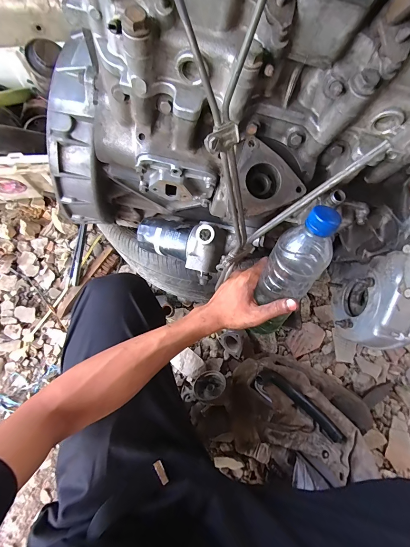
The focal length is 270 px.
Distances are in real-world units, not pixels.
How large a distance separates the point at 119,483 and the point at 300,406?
0.401 m

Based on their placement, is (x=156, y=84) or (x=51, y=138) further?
(x=51, y=138)

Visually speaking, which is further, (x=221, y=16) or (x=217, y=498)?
(x=217, y=498)

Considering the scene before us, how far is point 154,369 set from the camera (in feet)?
1.253

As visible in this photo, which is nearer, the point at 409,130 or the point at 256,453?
the point at 409,130

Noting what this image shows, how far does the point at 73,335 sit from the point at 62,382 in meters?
0.098

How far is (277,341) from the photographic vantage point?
0.747m

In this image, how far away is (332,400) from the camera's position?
0.632 metres

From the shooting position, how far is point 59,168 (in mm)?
452

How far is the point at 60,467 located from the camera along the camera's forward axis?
39.4cm

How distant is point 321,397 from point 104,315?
49.7 cm

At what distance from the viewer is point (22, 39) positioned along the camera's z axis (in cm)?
73.4

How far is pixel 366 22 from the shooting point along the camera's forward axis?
253 millimetres

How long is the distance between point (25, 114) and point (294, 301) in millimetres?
822

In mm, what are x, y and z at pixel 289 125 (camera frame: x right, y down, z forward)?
(106, -186, 344)

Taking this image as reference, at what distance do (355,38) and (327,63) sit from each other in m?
0.029

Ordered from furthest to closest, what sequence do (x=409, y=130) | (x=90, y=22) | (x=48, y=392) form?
(x=48, y=392) → (x=90, y=22) → (x=409, y=130)

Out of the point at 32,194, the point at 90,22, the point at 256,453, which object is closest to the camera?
the point at 90,22

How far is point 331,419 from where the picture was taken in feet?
1.925

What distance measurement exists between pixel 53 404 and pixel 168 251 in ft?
0.954

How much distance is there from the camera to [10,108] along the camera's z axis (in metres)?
0.686

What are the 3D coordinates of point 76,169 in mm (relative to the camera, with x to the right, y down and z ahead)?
(-216, -175, 459)

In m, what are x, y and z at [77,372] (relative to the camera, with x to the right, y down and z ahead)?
(-0.166, 0.128, 0.356)
